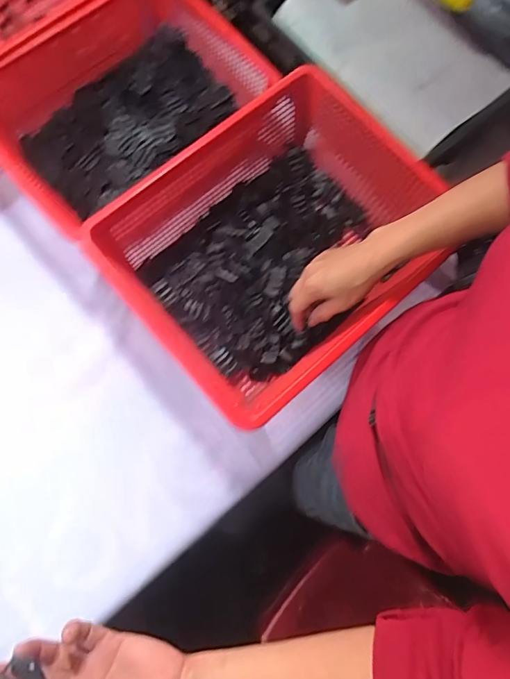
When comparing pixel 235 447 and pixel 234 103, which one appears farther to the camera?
pixel 234 103

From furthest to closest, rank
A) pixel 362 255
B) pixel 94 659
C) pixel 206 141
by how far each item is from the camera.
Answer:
pixel 206 141
pixel 362 255
pixel 94 659

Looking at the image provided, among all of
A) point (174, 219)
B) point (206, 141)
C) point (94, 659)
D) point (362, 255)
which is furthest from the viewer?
point (174, 219)

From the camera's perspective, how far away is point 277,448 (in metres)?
0.560

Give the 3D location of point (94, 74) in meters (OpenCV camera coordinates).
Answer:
(-0.246, -0.405, 0.647)

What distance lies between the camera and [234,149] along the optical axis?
0.576m

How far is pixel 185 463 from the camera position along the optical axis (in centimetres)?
55.3

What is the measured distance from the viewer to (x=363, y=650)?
0.305 metres

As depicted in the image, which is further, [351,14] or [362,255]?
[351,14]

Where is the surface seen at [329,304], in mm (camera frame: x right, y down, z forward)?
(86, -41, 491)

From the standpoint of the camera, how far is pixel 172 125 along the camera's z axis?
25.02 inches

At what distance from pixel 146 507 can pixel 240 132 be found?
0.499m

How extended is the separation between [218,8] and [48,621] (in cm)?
88.3

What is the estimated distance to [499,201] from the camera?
16.17 inches

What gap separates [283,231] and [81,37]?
0.424m

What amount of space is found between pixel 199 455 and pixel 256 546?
579mm

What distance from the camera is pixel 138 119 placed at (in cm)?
63.3

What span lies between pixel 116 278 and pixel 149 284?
4.53 inches

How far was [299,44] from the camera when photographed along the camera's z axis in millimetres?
620

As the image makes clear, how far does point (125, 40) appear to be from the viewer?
2.327ft

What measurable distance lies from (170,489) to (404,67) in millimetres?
667

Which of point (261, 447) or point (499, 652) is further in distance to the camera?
point (261, 447)

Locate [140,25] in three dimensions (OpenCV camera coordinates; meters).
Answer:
(-0.190, -0.520, 0.701)
